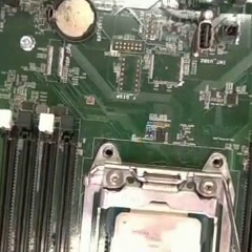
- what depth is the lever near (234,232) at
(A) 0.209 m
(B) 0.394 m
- (A)
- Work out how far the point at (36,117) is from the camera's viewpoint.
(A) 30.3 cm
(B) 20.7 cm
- (B)
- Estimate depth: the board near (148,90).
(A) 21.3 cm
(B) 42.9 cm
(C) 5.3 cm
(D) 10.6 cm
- (A)
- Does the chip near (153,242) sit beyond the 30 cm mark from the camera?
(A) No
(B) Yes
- (A)
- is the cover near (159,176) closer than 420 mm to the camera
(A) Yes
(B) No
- (A)
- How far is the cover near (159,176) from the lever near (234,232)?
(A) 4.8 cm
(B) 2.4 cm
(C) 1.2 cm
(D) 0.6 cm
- (A)
